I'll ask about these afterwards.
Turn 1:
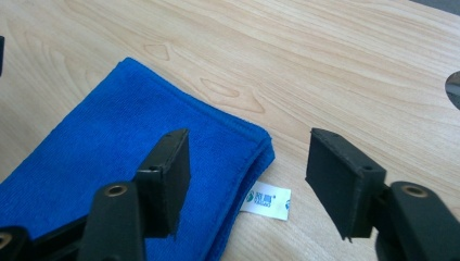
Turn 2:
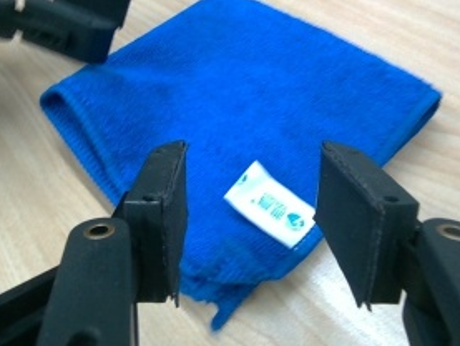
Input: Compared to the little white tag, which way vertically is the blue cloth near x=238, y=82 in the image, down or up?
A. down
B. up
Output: B
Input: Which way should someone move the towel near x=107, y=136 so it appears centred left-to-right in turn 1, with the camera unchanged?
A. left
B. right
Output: B
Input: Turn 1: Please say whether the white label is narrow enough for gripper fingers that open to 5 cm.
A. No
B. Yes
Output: B
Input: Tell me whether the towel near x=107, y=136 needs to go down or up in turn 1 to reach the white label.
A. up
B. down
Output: B
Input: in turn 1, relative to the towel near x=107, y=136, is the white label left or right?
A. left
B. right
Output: B
